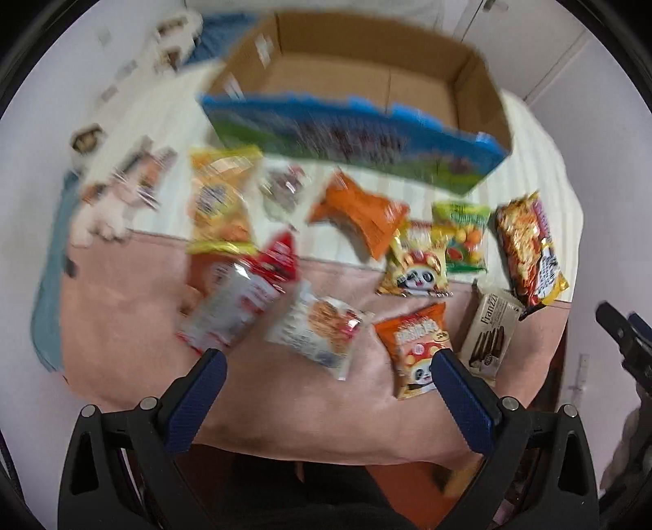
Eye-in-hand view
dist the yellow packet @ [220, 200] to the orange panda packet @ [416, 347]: 30 cm
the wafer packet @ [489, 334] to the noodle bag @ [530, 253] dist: 13 cm
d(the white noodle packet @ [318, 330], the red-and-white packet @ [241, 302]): 10 cm
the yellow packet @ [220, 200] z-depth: 30 cm
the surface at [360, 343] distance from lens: 29 cm
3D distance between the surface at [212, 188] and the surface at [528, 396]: 62 cm
